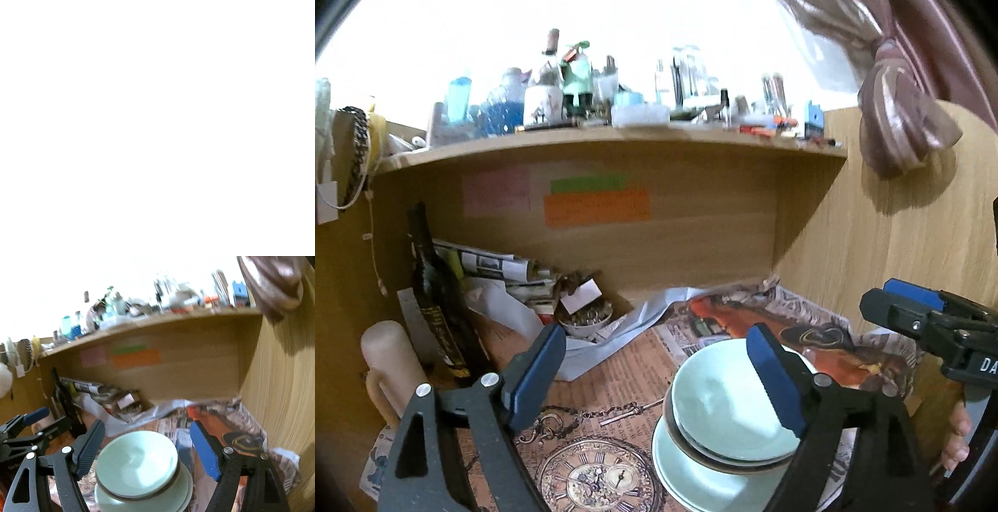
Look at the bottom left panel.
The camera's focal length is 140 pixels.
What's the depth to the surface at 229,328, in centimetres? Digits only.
41.9
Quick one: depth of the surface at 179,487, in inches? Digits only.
7.6
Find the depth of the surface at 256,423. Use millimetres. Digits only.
313
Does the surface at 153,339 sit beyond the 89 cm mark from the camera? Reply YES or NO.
NO
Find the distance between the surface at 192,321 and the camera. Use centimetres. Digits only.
31.6
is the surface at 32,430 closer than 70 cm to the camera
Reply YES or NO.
YES
